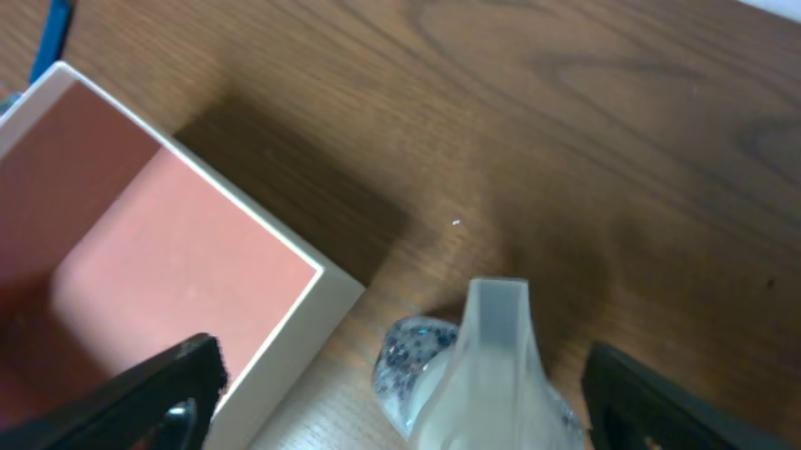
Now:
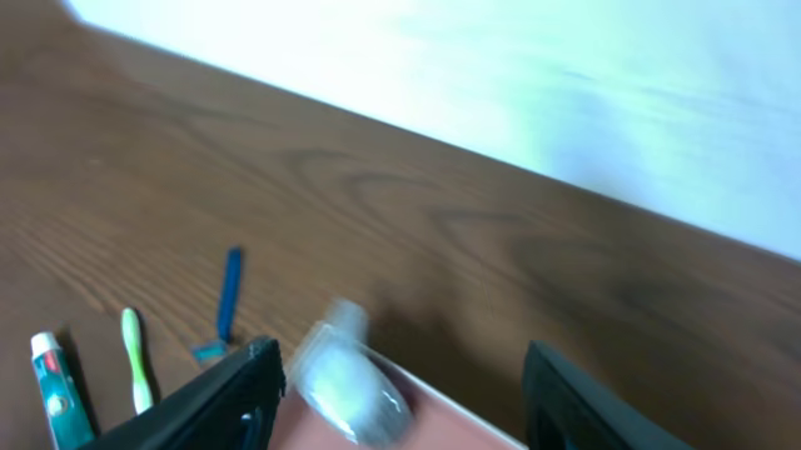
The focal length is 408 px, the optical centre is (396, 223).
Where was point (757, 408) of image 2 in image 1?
[681, 219]
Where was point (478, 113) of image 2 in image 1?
out of view
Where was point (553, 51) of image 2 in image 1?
out of view
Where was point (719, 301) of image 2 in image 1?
[682, 84]
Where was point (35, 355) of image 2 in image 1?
out of view
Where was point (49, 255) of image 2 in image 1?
out of view
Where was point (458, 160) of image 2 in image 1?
out of view
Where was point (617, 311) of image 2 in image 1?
[530, 90]
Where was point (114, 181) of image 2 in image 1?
out of view
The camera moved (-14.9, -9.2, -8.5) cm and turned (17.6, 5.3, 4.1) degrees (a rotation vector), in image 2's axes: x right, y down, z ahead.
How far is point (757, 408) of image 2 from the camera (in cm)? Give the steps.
Match in image 1: (681, 219)
Lens distortion: small
Without the rotation = (681, 219) rotated by (-17.6, -5.3, -4.1) degrees = (640, 325)
Shift in x = 640 - 757 = -117 px
Pixels from centre = 640 - 396 = 244 px
Depth = (focal length · move right - pixels from centre · move ahead) / shift = (408 · (-14.9) - 244 · (-8.5)) / (-117) = (-6079.2 - (-2074)) / (-117) = -4005.2 / (-117) = 34.2 cm
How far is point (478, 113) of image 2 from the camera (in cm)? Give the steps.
Match in image 1: out of view, so can't triangulate
Depth by eye ≈ 43.8 cm
